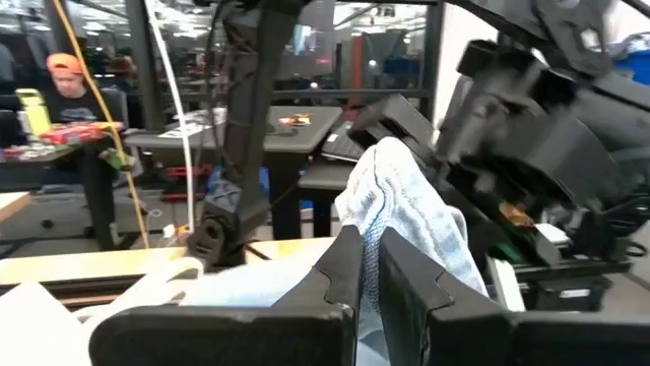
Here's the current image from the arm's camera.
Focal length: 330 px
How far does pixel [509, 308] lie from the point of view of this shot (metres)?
about 0.414 m

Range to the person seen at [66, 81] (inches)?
about 89.2 in

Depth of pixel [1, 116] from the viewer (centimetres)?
about 149.4 cm

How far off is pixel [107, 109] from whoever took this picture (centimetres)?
about 242.9 cm

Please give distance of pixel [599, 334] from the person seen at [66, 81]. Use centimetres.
about 299.1 cm

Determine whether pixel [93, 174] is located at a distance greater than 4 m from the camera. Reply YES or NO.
NO

